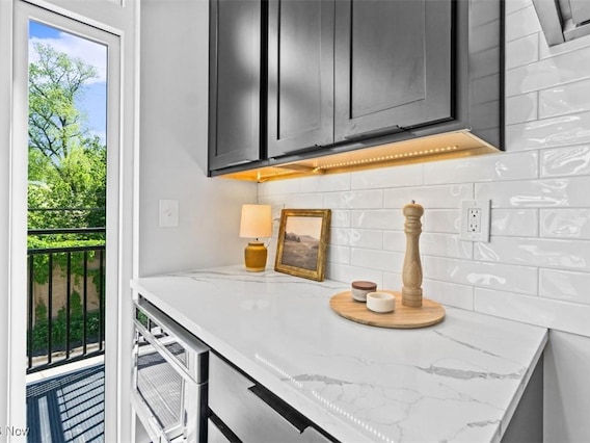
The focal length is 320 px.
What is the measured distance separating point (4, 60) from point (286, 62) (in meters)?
1.10

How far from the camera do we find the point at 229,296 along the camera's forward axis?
1.19 meters

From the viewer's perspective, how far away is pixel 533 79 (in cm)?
87

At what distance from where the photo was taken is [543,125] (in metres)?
0.84

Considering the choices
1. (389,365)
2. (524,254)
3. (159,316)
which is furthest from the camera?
(159,316)

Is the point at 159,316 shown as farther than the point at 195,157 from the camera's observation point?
No

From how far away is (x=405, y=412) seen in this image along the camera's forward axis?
0.48m

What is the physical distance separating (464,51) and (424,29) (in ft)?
0.42

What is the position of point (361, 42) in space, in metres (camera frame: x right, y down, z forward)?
(0.20, -0.53, 0.94)

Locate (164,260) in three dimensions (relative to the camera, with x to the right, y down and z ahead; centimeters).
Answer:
(-66, 20, 163)

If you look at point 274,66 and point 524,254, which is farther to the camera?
point 274,66

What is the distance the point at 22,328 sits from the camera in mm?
1352

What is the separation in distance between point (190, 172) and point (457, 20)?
1362mm

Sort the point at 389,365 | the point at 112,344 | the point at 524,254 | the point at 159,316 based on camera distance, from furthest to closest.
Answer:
the point at 112,344, the point at 159,316, the point at 524,254, the point at 389,365

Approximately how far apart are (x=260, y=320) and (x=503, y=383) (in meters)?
0.59

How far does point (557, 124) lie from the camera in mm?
822

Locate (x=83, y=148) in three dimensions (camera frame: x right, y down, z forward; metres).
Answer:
(-0.97, -0.34, 1.49)

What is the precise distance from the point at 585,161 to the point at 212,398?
1.15 m

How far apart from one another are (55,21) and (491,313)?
2040mm

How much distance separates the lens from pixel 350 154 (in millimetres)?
1087

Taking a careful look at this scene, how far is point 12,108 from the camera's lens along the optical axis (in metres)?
1.31

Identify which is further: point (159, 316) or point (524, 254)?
point (159, 316)

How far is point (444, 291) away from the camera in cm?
105
